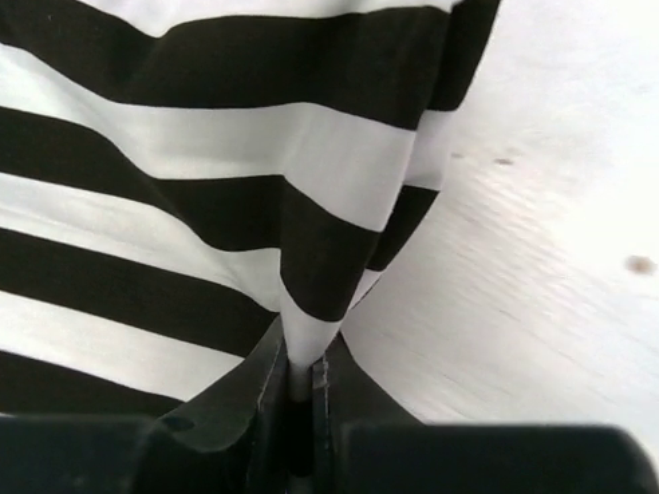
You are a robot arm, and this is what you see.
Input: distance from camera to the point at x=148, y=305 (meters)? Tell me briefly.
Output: I'd estimate 0.161 m.
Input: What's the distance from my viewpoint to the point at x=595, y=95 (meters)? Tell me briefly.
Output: Close to 0.169 m.
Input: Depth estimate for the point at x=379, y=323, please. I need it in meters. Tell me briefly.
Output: That's 0.187 m.
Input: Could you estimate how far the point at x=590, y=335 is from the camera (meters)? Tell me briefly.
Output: I'd estimate 0.180 m.
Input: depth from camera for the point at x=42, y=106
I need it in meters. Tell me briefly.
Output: About 0.157 m from the camera.
